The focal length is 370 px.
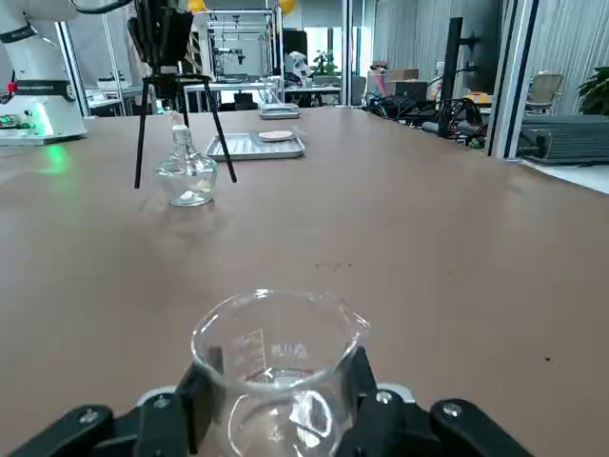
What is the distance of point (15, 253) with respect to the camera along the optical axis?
35.4cm

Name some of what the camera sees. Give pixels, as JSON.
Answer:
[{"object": "beaker", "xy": [277, 367]}]

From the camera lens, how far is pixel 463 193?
50.0 cm

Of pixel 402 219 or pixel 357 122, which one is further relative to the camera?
pixel 357 122

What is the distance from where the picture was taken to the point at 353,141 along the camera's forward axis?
2.875ft

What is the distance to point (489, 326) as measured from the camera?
242 millimetres

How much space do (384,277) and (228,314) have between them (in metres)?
0.167

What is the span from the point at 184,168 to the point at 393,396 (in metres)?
0.410

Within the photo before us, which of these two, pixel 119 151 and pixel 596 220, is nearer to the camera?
pixel 596 220

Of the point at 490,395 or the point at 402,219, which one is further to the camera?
the point at 402,219

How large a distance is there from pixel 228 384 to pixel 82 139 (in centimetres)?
111.8

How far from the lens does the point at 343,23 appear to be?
1610 mm

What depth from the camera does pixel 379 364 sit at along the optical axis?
0.695ft

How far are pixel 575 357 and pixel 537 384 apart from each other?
39 mm

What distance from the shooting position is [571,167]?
65.1 cm

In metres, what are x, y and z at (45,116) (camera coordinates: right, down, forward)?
(-0.657, -0.286, 0.921)

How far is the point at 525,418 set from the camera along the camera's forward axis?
0.177 meters

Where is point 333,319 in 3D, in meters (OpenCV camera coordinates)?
(0.013, 0.041, 0.169)
